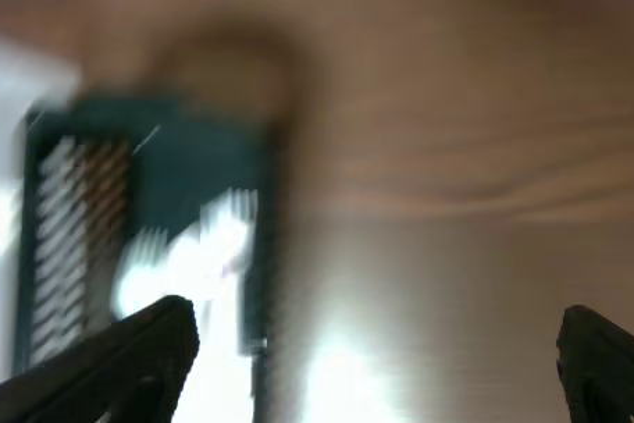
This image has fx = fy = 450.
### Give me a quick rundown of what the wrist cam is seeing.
The view is blurry and shows a brown wood-look surface with a bright glare spot near the bottom. On the left is a dark green tray-like item holding white things that look like forks or other cutlery, next to a ribbed or slatted section. Dark gripper fingers poke in at the lower left and right edges.

### How much farther forward along the tool axis is the dark container seen at (141, 202) than the fingertips (centimetres)? A rough figure will do. Answer in a sentence.
The forward distance from the fingertips along the gripper's axis to the dark container seen at (141, 202) is 20 cm.

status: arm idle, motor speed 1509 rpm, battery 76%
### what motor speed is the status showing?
1509 rpm

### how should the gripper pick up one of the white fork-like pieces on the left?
Gently, by the handle, one at a time.

### The dark container seen at (141, 202) left of the gripper?
yes

